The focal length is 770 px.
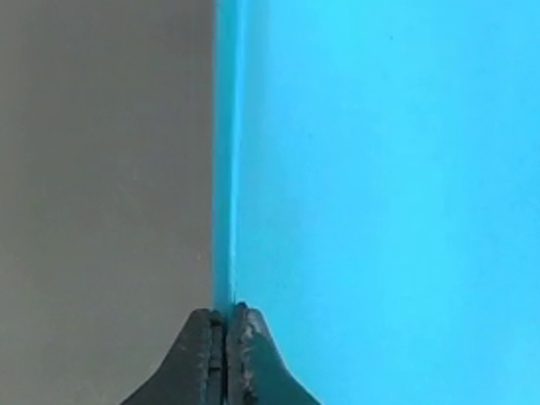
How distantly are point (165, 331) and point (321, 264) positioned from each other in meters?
0.196

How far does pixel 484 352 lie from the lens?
0.693 feet

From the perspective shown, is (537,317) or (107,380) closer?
(537,317)

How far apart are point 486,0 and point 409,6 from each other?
0.089ft

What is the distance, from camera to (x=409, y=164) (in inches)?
7.67

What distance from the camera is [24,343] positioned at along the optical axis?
34.4cm

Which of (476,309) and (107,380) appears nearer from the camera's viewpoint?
(476,309)

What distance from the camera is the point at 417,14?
0.194m

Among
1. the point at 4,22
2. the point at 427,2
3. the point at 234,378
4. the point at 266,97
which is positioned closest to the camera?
the point at 234,378

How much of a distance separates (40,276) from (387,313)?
205mm

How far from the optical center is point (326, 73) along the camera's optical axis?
17.9cm

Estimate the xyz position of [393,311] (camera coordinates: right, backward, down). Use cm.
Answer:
(3.1, -19.3, 2.7)

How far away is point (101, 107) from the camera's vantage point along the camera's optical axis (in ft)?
1.157

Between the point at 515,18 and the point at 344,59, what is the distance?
0.200ft

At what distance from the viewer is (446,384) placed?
204 millimetres

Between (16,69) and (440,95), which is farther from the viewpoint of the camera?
(16,69)

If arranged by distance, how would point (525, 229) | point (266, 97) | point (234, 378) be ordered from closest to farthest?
point (234, 378)
point (266, 97)
point (525, 229)

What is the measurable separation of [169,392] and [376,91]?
109mm

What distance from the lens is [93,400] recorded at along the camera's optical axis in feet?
1.152

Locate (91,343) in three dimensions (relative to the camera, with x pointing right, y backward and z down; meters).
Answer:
(-0.083, -0.351, 0.065)

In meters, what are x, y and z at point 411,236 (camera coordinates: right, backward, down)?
(0.035, -0.196, 0.009)

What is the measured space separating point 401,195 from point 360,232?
16mm

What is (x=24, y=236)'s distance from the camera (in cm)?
34.4
